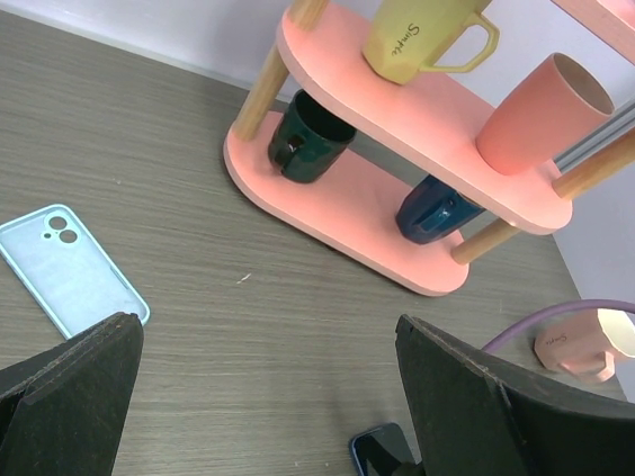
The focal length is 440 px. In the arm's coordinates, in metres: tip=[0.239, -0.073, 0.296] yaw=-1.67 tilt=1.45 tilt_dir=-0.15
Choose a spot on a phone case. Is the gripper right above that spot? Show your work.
Phone case: at (47, 247)
Going straight down, the gripper lands at: (128, 460)
Offset right in the picture ≈ -0.107 m
Offset up in the picture ≈ 0.179 m
Picture right, in the arm's axes = (cos(yaw), sin(yaw)) = (cos(-1.67), sin(-1.67)) = (-0.099, -0.995)
Picture up, in the arm's axes = (-sin(yaw), cos(yaw)) = (0.995, -0.099)
Move = offset right · picture right + offset up · picture up = -0.107 · (-0.099, -0.995) + 0.179 · (0.995, -0.099) = (0.189, 0.089) m
New position = tip + move = (0.239, -0.073) + (0.189, 0.089) = (0.428, 0.016) m
Length of the move = √(0.189² + 0.089²) = 0.209 m
Lined up (within 0.02 m)? 0.209 ≥ 0.02, so no
